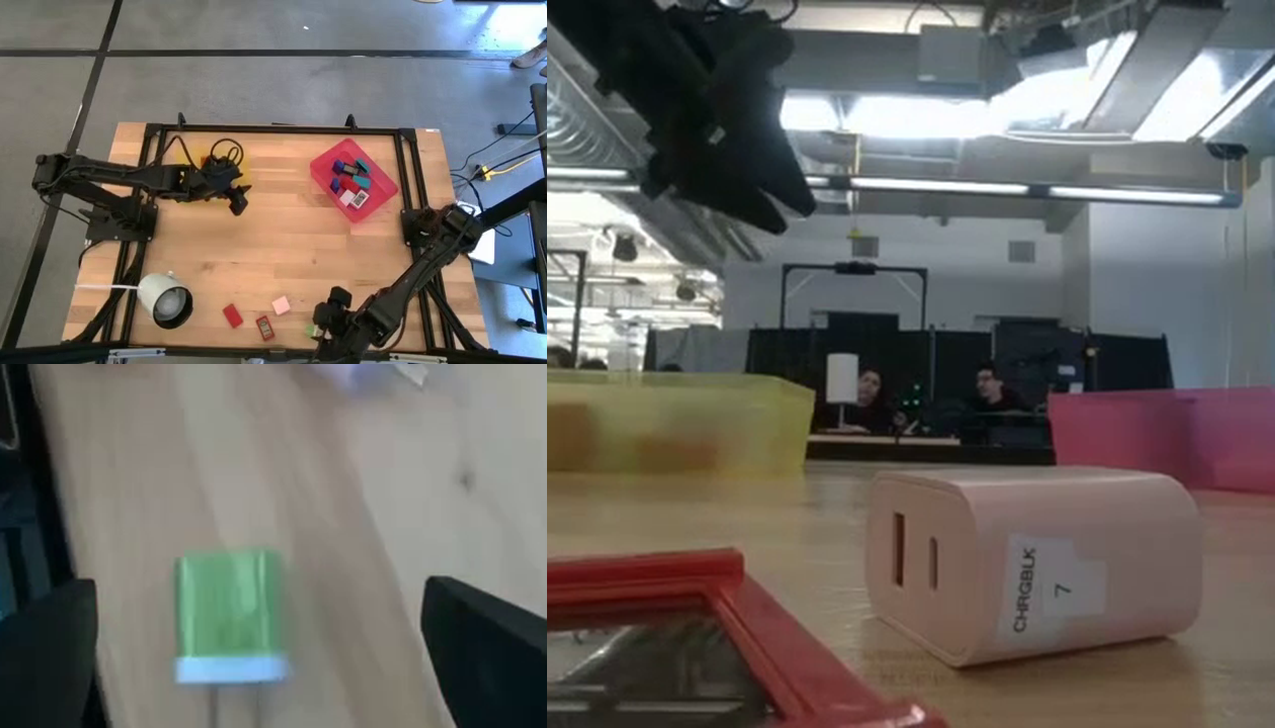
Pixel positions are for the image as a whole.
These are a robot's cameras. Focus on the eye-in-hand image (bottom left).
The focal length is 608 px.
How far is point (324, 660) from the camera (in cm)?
17.9
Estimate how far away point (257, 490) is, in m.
0.193
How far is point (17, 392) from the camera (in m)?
0.219
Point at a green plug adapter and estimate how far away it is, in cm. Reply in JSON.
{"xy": [228, 613], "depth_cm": 16.0}
